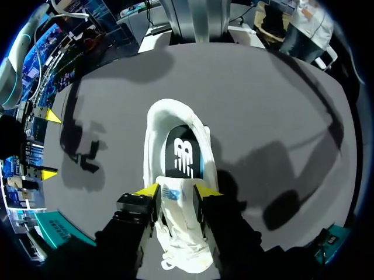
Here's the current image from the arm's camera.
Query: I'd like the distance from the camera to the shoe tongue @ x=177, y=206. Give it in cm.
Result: 13.6cm
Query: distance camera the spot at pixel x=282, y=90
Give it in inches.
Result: 8.3in
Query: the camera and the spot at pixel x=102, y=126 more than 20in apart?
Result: no
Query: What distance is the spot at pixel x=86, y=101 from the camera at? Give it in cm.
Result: 31.1cm
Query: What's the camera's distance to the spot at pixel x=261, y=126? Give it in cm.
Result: 20.6cm
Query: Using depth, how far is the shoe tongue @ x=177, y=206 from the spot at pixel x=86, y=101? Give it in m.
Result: 0.419m
